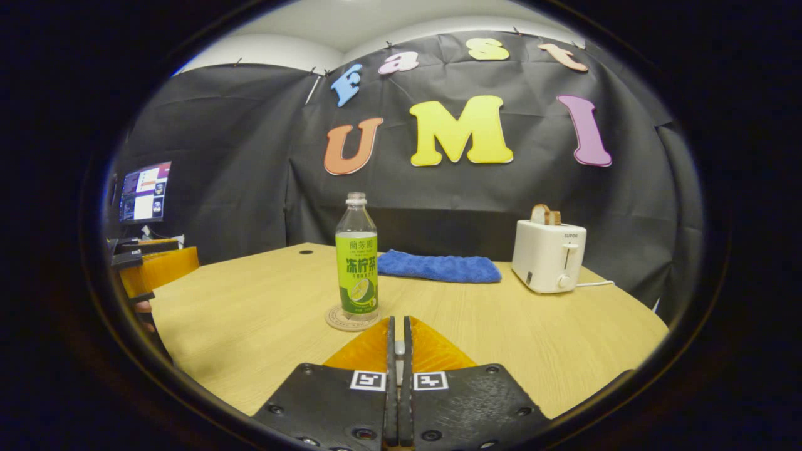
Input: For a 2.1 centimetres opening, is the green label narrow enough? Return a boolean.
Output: False
